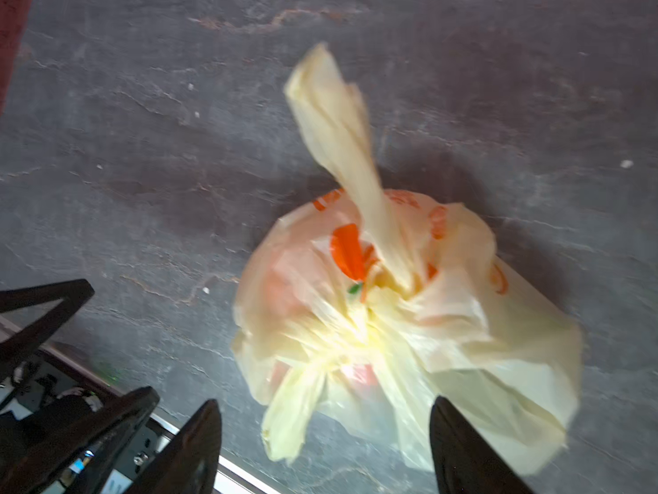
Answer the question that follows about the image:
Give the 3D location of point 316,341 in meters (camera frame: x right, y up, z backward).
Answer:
(-0.009, -0.061, -0.206)

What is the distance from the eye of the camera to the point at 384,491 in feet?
1.048

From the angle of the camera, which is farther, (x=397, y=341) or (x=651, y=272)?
(x=651, y=272)

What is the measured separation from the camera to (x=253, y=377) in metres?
0.239

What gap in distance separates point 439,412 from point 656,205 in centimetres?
31.9

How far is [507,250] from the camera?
28.8 centimetres

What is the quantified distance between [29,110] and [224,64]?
0.864 feet

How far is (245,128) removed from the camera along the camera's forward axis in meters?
0.320

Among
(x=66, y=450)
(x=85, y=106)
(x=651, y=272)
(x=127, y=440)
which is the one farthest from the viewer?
(x=85, y=106)

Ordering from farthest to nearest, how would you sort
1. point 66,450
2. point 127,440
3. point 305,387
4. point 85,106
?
point 85,106 → point 305,387 → point 127,440 → point 66,450

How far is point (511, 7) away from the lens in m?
0.275

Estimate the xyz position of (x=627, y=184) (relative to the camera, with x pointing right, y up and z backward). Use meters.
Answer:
(0.262, 0.051, -0.270)

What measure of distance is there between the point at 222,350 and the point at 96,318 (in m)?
0.169

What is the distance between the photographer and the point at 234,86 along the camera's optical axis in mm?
319

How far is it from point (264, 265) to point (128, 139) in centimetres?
24.6

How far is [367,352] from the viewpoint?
199 millimetres

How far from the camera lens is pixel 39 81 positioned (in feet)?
1.169

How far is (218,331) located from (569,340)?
319 mm

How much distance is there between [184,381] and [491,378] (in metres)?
0.322

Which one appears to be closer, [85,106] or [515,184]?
[515,184]

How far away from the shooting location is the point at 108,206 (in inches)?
13.82

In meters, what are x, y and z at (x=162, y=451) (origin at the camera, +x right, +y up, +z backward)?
(-0.040, -0.046, -0.071)

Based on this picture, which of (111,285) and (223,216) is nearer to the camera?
(223,216)
